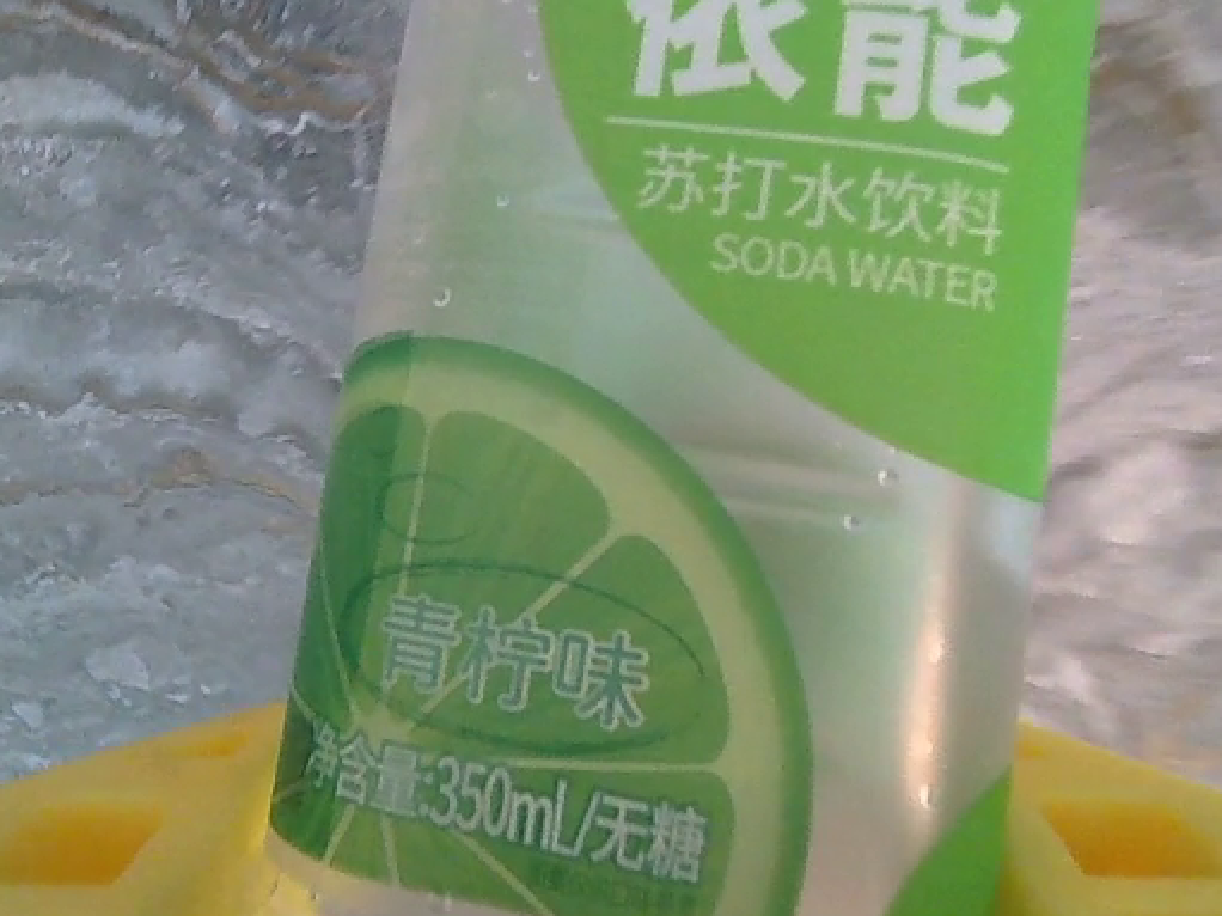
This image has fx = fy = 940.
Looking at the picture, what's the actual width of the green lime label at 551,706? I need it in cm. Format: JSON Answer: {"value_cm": 3.4}
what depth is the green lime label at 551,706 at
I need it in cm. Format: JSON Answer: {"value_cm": 5.9}
